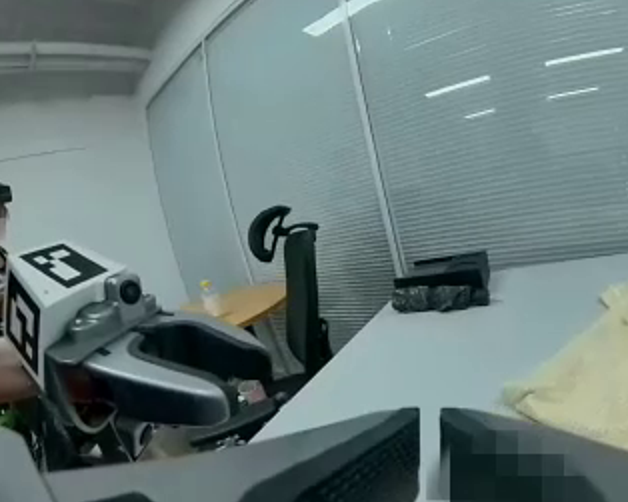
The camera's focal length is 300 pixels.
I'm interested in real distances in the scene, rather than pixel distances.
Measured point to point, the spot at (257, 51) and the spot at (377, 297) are 1.4 m apart.
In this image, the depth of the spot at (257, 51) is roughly 1.5 m.
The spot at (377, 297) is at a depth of 1.3 m.
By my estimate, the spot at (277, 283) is 1.8 m from the camera.
